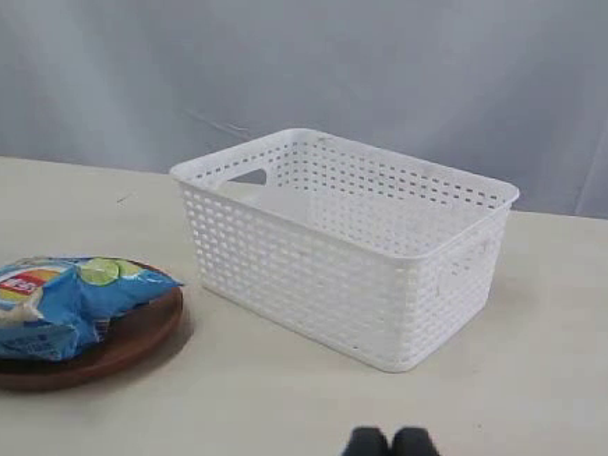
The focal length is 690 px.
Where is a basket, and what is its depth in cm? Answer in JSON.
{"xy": [364, 247], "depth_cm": 40.1}
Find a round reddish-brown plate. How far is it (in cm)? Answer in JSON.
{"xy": [141, 331], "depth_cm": 45.0}
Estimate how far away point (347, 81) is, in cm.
100.7
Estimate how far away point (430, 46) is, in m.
0.964
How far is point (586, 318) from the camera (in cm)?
52.5
